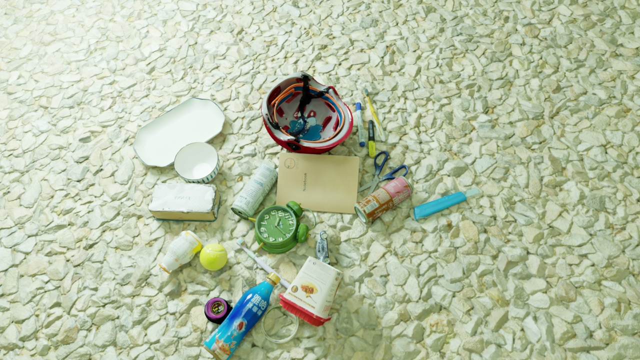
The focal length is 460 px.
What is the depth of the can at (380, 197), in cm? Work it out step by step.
Edges: (358, 217), (409, 182)
Physical size ≈ 15.4 cm
Size in the image = sqrt((409 - 358)^2 + (217 - 182)^2) = 62 px
Depth = focal length * physical size / size in the image = 460 * 15.4 / 62 = 114.3 cm
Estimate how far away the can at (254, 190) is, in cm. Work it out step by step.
Edges: (273, 163), (238, 215)
Physical size ≈ 16.1 cm
Size in the image = sqrt((273 - 238)^2 + (215 - 163)^2) = 63 px
Depth = focal length * physical size / size in the image = 460 * 16.1 / 63 = 117.6 cm
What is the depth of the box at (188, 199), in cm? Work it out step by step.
Edges: (149, 204), (219, 206)
Physical size ≈ 18.0 cm
Size in the image = sqrt((219 - 149)^2 + (206 - 204)^2) = 70 px
Depth = focal length * physical size / size in the image = 460 * 18.0 / 70 = 118.3 cm
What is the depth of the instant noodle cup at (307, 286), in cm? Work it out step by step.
Edges: (328, 264), (299, 318)
Physical size ≈ 13.5 cm
Size in the image = sqrt((328 - 299)^2 + (318 - 264)^2) = 61 px
Depth = focal length * physical size / size in the image = 460 * 13.5 / 61 = 101.8 cm
